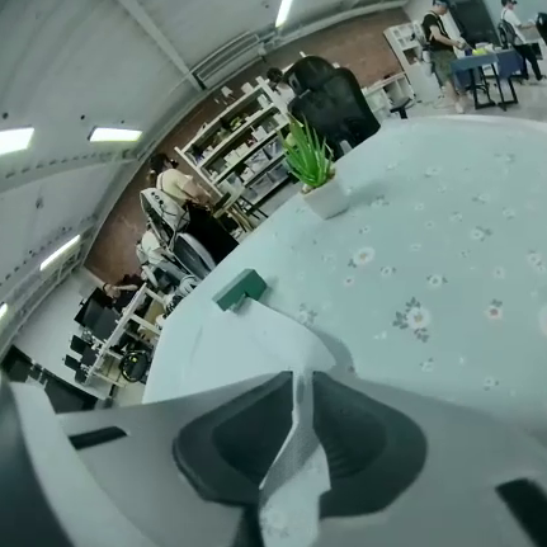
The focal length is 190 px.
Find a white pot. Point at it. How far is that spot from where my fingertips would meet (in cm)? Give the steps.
Where the fingertips would meet: at (290, 368), depth ~ 10.7 cm
White pot: at (329, 199), depth ~ 23.0 cm
Ahead = object depth - fingertip depth = 23.0 - 10.7 = 12.3 cm
Right of the fingertips ~ 4.2 cm
Down from the fingertips ~ -15.3 cm
Distance = sqrt(ahead**2 + right**2 + down**2) = sqrt(12.3**2 + 4.2**2 + (-15.3)**2) = 20.1 cm
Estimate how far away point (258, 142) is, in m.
3.27
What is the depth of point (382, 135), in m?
0.35
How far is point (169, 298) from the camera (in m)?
2.37
